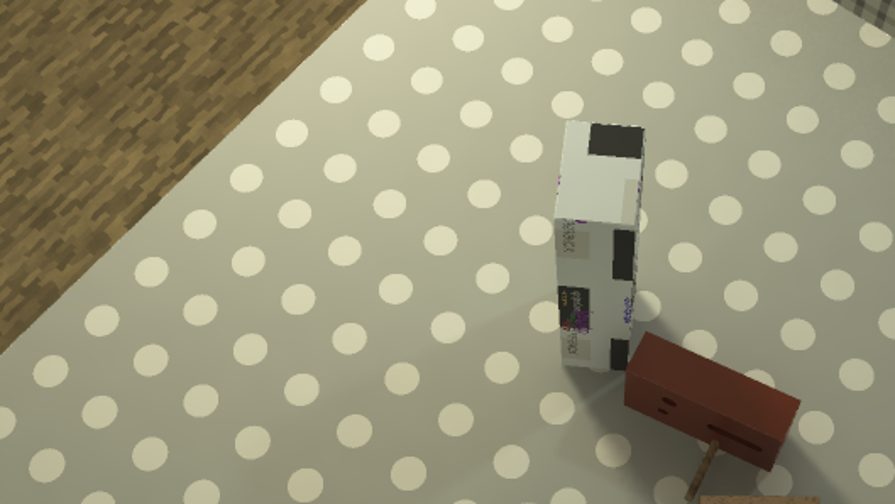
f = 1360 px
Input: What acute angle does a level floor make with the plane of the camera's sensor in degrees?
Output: Roughly 28°.
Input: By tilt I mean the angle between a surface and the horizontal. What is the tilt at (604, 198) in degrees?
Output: Roughly 0°.
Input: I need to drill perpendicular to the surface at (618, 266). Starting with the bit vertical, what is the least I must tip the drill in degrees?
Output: Roughly 90°.
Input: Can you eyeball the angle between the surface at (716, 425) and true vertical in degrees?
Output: Roughly 2°.
